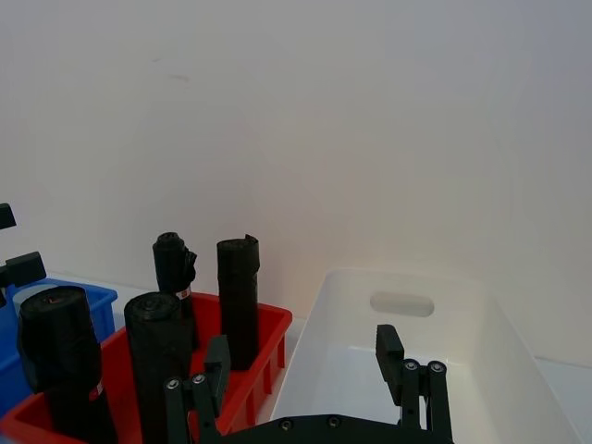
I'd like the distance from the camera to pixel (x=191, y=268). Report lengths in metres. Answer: 0.444 m
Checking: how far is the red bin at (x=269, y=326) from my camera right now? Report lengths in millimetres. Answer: 458 mm
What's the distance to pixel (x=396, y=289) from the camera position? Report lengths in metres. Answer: 0.470 m
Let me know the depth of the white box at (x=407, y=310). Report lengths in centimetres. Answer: 47.5 cm
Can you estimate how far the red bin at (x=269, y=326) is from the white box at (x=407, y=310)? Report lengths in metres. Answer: 0.180 m
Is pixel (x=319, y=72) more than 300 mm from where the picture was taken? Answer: yes
